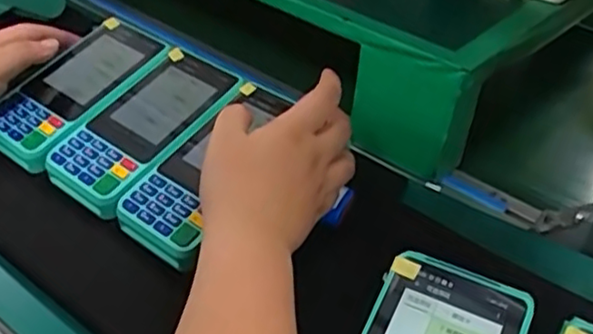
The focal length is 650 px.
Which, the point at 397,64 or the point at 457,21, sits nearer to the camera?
the point at 397,64

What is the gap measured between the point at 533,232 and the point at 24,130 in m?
0.38

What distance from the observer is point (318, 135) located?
41.4 centimetres

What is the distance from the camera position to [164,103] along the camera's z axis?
0.50 metres

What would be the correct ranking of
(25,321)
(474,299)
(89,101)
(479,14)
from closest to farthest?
1. (474,299)
2. (25,321)
3. (89,101)
4. (479,14)

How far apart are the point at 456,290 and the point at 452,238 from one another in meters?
0.12

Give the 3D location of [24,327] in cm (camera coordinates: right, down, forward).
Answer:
(-15.8, 9.3, 38.2)

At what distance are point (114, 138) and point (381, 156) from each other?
0.720 feet

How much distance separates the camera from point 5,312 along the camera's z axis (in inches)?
15.34

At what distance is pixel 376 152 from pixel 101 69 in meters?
0.23

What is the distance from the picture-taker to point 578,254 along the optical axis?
457 millimetres

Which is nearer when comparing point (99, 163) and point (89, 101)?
point (99, 163)

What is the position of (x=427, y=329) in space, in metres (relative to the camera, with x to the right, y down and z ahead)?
(0.066, 0.083, 0.331)

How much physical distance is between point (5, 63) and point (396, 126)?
301mm

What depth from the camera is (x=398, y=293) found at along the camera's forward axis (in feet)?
1.12

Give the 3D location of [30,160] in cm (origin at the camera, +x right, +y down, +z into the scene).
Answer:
(-19.2, -0.5, 47.5)

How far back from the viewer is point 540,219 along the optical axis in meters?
0.49

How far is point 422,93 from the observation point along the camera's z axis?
49.5cm

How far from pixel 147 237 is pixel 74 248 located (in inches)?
1.87

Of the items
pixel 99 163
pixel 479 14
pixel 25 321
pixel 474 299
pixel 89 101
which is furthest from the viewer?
pixel 479 14

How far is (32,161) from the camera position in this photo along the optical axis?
0.47 meters

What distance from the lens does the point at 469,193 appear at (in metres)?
0.53

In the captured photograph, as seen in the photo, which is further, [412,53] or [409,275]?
[412,53]
